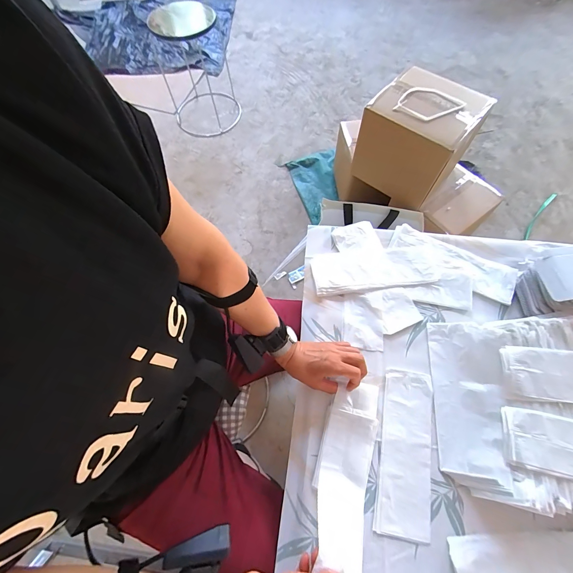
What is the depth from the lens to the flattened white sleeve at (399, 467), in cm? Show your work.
Edge pixels: (404, 370), (401, 539)
True size parallel to the image plane ≈ 28.5 cm
Size in the image = √((404 − 401)² + (539 − 370)²) = 169 px
Focal length ≈ 290 px
Depth = focal length × true size / size in the image = 290 × 28.5 / 169 = 48.9 cm
